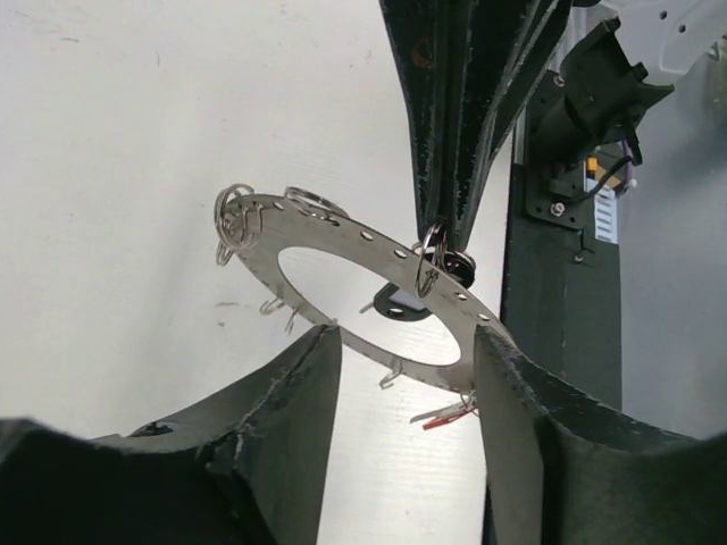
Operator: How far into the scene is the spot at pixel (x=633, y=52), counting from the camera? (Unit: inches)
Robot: 15.4 inches
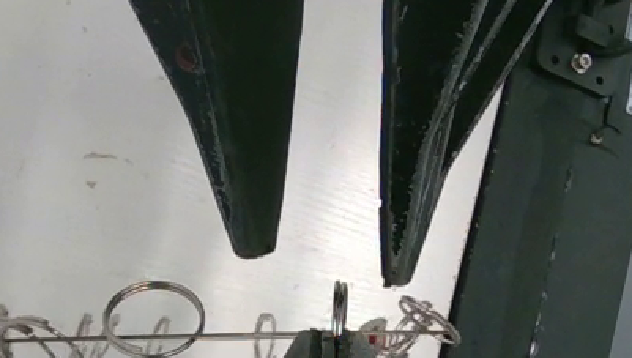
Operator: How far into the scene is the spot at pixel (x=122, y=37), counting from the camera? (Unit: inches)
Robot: 15.8 inches
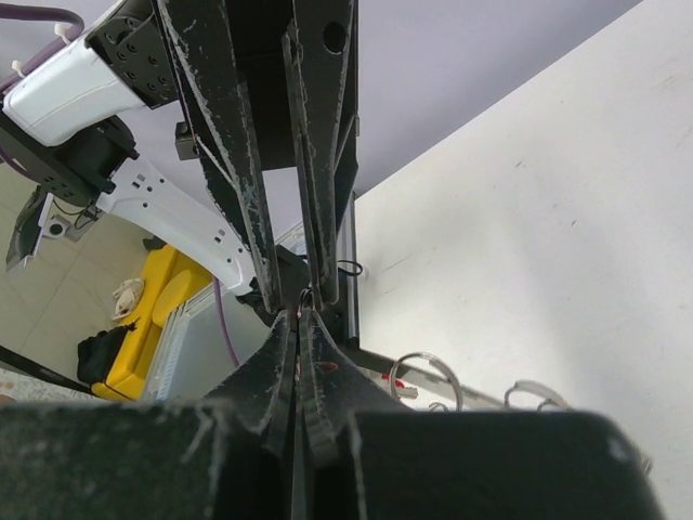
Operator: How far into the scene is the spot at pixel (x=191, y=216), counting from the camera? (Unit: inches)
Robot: 20.7 inches
